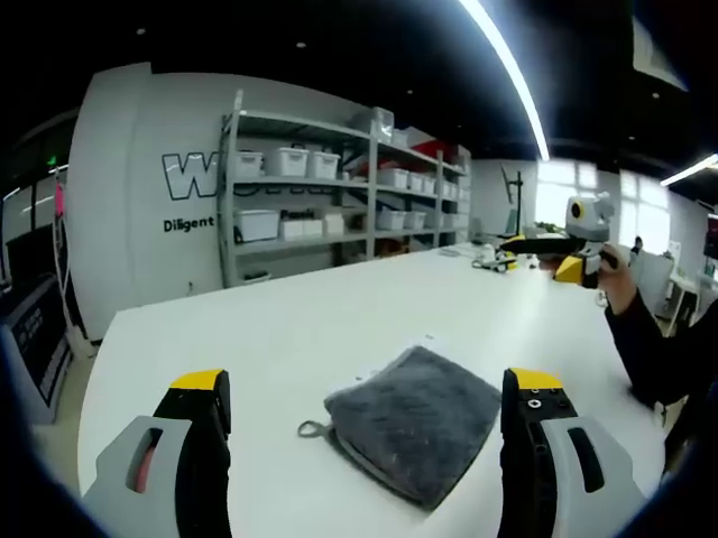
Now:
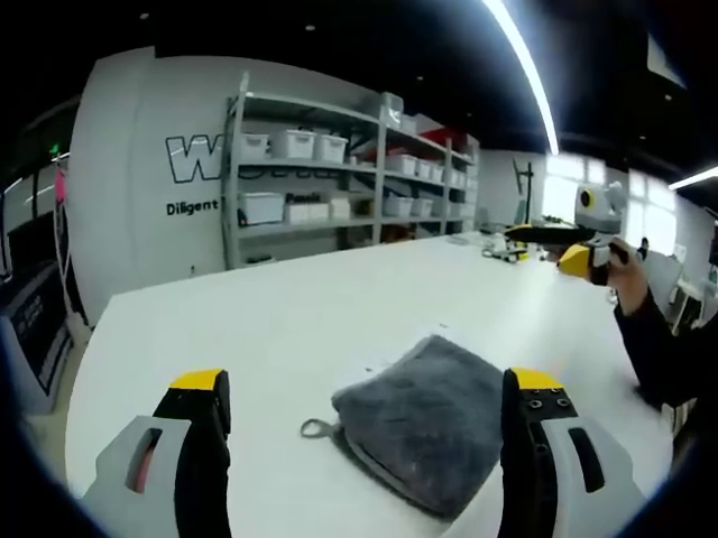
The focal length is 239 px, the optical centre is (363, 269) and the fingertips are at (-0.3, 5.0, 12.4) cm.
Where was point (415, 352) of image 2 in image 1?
[399, 361]
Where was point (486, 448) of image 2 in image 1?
[462, 444]
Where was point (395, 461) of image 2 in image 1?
[378, 454]
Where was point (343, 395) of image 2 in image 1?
[335, 398]
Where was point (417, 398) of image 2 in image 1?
[401, 401]
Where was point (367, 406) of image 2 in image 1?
[355, 408]
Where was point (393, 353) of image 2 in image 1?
[379, 363]
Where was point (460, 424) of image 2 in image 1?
[435, 423]
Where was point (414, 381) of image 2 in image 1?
[396, 386]
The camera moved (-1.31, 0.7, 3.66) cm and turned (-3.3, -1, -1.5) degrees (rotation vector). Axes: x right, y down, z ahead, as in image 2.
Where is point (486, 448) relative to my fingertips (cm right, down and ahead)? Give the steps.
Match in image 1: (462, 444)
Lens distortion: too large to triangulate
Depth by eye ≈ 15.1 cm
Right of the camera ≈ 11.4 cm
Down from the camera ≈ 16.7 cm
Offset = (right, down, depth) - fingertips = (11.4, 16.7, 15.1) - (-0.3, 5.0, 12.4) = (11.7, 11.7, 2.7) cm
Between the fingers? no
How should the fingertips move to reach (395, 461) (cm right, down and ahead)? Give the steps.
Match in image 1: (378, 454)
Lens distortion: large, but it has little effect on this depth
Without the rotation = (378, 454) rotated by (3.3, 1, 1.5) degrees = (377, 433)
Shift in y = 433 - 461 = -28 px
Pixels from centre = 433 - 269 = 164 px
Depth = (focal length · move down - pixels from centre · move ahead) / shift = (239 · 0.7 - 164 · 3.66) / (-28) = (167.3 - 600.24) / (-28) = -432.94 / (-28) = 15.5 cm
Right of the camera ≈ 2.8 cm
Down from the camera ≈ 16.6 cm
Offset = (right, down, depth) - fingertips = (2.8, 16.6, 15.5) - (-0.3, 5.0, 12.4) = (3.1, 11.6, 3.1) cm
Between the fingers? no
